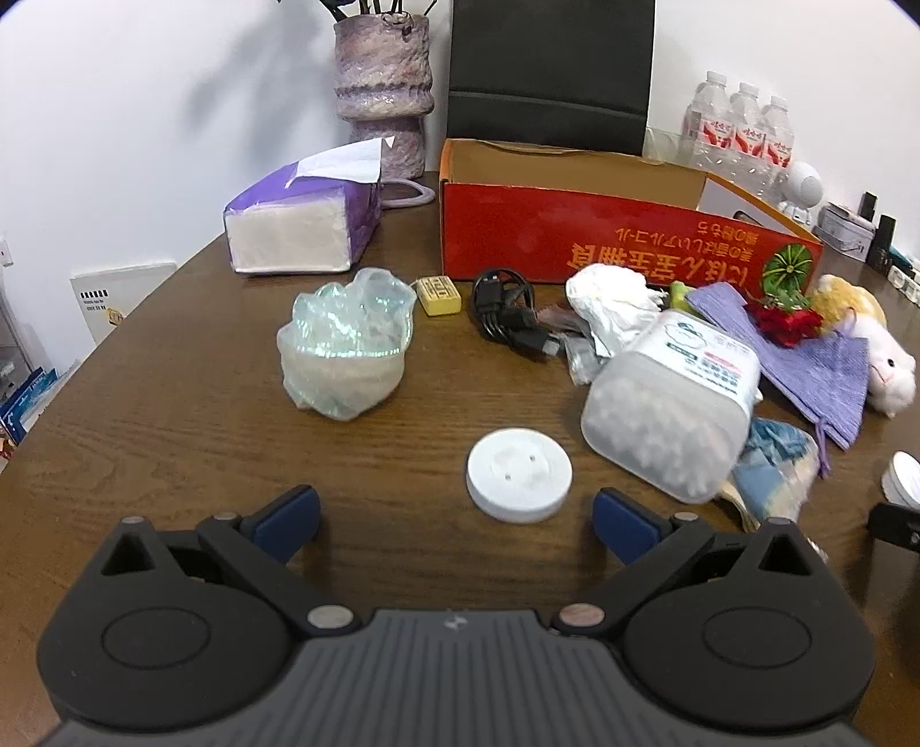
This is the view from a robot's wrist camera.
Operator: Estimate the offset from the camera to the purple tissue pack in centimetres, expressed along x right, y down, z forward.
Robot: (-11.0, -12.2, 28.1)
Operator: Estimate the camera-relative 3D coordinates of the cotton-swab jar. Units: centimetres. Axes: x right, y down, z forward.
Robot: (8.2, 0.6, 14.9)
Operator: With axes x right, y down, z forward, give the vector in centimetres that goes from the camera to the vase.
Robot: (-8.9, -38.1, 42.9)
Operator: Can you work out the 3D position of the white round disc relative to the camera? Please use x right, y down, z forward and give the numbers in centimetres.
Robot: (2.4, 3.7, 15.9)
